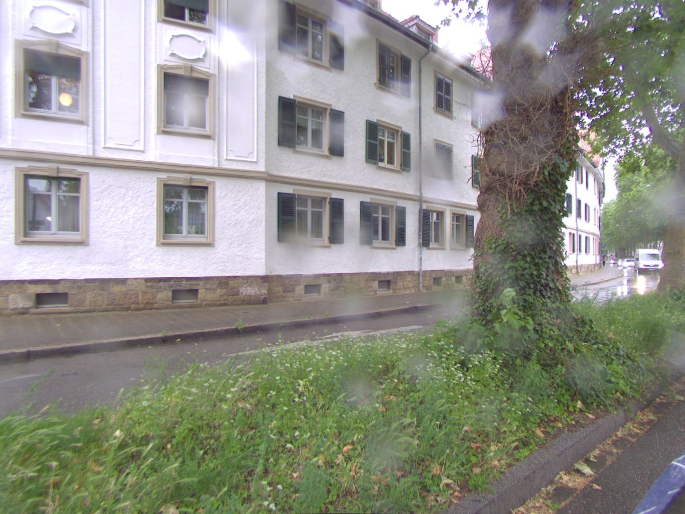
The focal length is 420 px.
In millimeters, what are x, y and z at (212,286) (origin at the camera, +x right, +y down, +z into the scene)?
(-3683, 802, 12136)

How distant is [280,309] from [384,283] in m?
5.98

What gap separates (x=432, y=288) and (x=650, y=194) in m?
40.6

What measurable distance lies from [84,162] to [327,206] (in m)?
7.11

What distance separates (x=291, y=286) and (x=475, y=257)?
913 centimetres

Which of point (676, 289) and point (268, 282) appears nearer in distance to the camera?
point (676, 289)

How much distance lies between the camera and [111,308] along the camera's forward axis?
11.1m

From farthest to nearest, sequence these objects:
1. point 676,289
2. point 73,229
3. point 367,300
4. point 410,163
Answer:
1. point 410,163
2. point 367,300
3. point 73,229
4. point 676,289

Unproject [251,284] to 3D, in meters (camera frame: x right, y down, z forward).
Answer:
(-2.69, 0.78, 12.57)

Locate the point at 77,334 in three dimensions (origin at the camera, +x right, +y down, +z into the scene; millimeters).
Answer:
(-5045, 1417, 8126)

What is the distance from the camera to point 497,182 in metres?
4.83

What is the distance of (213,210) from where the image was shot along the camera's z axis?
1223cm

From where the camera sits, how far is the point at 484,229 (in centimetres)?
503

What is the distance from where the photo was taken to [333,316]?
10.9 metres

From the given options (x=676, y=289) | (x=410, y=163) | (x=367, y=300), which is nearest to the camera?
(x=676, y=289)

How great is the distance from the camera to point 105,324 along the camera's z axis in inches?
362

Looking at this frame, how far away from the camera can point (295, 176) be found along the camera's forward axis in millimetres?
13640

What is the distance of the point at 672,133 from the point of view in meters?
11.6

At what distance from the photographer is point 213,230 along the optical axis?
40.0ft

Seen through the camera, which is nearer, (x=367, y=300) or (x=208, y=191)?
(x=208, y=191)

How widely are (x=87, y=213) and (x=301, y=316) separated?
6071 millimetres

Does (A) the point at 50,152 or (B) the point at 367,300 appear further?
(B) the point at 367,300

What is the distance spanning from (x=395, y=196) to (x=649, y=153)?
37.5 feet
